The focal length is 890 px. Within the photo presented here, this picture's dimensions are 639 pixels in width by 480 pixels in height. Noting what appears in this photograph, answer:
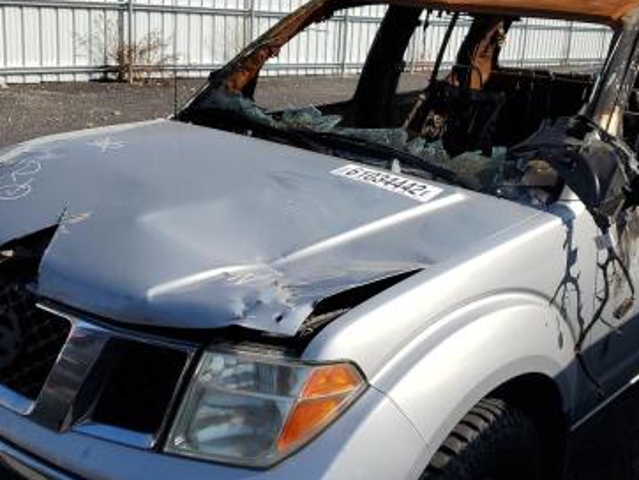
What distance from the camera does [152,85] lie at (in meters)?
14.2

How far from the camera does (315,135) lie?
307 centimetres

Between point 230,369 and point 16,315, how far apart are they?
0.59 metres

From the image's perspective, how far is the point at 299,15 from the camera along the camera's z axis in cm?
379

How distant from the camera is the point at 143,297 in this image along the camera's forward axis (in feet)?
6.18

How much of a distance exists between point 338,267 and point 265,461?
0.50 metres

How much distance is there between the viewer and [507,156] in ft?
9.05

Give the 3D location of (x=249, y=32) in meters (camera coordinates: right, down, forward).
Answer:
(-1.24, -3.70, 16.28)

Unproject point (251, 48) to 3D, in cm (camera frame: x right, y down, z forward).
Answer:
(-28, -79, 375)

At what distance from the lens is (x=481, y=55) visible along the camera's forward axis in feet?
13.2

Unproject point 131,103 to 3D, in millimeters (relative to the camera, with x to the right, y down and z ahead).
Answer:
(-2513, -1824, 12213)

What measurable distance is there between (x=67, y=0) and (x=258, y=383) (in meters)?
13.0

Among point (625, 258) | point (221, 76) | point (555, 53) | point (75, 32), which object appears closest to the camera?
point (625, 258)

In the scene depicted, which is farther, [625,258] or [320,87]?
[320,87]

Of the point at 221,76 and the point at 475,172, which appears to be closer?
the point at 475,172

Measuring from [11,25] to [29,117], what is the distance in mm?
3201

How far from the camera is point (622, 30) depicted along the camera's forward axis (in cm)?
292

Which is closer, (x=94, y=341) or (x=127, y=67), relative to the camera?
(x=94, y=341)

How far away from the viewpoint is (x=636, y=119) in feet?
10.9

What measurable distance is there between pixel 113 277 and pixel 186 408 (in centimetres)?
34

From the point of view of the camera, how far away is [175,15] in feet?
49.7

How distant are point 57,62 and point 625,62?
12.2 m

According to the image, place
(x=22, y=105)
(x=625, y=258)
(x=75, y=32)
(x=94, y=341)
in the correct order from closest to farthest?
1. (x=94, y=341)
2. (x=625, y=258)
3. (x=22, y=105)
4. (x=75, y=32)
